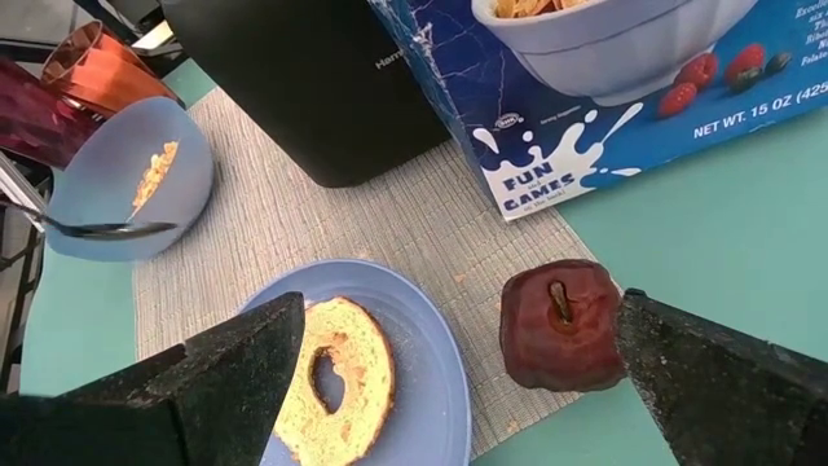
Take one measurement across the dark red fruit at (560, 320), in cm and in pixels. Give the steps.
Physical size ≈ 5.5 cm
Endpoints: (556, 261), (565, 391)
Size in pixels = √((565 − 556)² + (391 − 261)²) = 130 px
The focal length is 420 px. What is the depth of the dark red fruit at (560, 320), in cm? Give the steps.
Distance = focal length × physical size / size in pixels = 420 × 5.5 / 130 = 17.8 cm
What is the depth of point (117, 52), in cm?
44.9
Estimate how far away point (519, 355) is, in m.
0.177
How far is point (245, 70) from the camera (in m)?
0.231
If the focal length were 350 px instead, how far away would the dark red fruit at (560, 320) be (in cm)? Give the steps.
Distance = focal length × physical size / size in pixels = 350 × 5.5 / 130 = 14.8 cm
